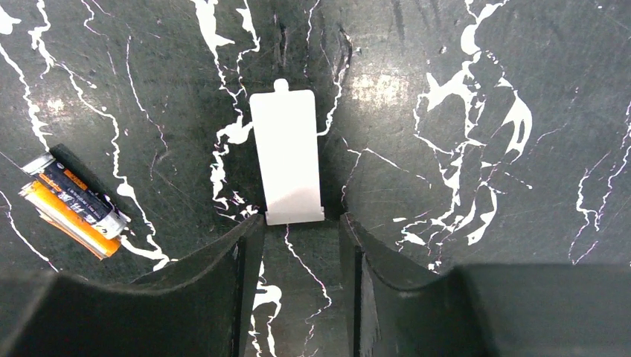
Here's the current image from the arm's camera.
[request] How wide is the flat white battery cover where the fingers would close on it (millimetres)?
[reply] The width across the flat white battery cover works out to 24 mm.
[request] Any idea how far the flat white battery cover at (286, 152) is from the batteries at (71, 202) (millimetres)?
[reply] distance from the flat white battery cover to the batteries is roughly 90 mm
